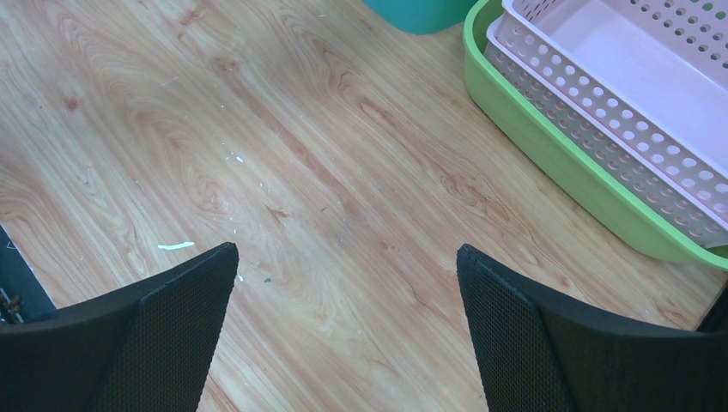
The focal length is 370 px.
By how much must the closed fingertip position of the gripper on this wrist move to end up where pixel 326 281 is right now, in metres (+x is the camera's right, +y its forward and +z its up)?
(-0.026, 0.202, -0.054)

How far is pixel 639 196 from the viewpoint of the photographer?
340mm

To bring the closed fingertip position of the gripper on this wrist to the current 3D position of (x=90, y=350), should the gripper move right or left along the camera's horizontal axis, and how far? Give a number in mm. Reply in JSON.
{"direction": "left", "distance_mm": 45}

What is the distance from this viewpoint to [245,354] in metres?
0.324

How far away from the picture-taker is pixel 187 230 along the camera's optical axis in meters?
0.359

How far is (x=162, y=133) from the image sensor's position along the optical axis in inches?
15.51

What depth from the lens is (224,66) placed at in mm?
429

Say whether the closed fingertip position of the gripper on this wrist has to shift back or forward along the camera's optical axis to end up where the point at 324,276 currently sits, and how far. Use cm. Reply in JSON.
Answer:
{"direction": "forward", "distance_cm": 20.3}

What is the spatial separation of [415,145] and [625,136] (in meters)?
0.192

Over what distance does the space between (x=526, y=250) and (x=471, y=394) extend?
0.148 meters

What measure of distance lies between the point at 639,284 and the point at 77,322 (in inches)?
17.77

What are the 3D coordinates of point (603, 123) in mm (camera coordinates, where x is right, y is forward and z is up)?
(216, 326, 72)

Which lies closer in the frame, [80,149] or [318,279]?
[318,279]

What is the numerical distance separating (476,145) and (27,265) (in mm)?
461

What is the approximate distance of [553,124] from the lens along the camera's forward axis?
0.358 meters

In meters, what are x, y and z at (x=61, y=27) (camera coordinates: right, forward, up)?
(-0.355, 0.434, 0.210)

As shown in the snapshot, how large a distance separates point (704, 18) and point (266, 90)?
0.474 m

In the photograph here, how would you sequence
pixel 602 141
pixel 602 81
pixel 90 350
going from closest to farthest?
1. pixel 90 350
2. pixel 602 81
3. pixel 602 141

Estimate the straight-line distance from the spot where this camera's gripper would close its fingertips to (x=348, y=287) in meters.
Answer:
0.210

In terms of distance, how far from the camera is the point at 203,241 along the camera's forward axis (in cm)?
35.7

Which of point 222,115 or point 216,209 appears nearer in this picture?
point 216,209

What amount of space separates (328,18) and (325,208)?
0.253 m

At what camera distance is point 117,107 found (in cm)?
40.2

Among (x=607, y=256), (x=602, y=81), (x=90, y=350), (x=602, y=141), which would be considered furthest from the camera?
(x=607, y=256)

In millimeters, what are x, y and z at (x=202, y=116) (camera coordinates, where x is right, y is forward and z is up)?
(-174, 404, 96)

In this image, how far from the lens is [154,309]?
0.298ft

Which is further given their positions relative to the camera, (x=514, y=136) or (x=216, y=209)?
(x=514, y=136)
